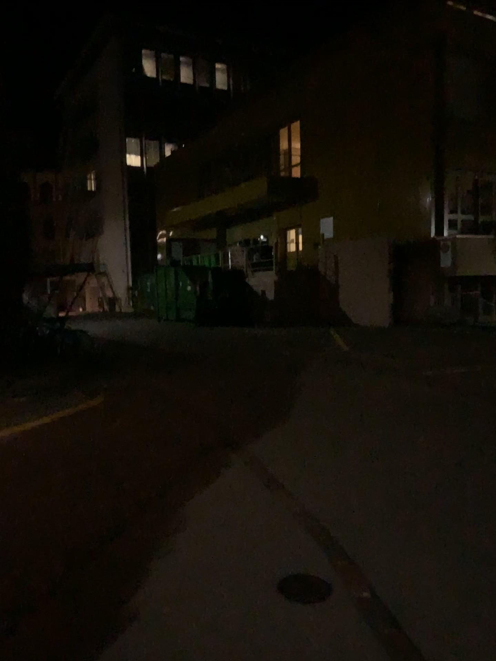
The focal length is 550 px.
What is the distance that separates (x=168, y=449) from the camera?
4.96 meters

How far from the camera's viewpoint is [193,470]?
14.5ft

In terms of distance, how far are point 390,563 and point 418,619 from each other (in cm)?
49

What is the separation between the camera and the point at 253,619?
2.46 metres

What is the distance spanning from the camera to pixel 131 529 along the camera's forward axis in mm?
3334

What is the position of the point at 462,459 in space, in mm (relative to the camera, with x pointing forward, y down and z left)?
(4594, 1136, -1794)

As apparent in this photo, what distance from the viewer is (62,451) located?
4.91 metres

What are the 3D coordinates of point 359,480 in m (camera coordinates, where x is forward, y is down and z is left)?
(4.17, 1.19, -0.85)

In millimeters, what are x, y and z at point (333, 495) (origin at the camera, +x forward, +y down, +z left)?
(3879, 1213, -607)

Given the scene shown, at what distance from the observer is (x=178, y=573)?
2824 mm

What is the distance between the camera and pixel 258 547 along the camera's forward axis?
10.2ft

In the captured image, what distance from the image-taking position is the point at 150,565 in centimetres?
290

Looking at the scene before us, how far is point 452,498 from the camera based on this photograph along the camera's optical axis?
382 cm

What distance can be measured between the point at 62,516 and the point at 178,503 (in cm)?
74
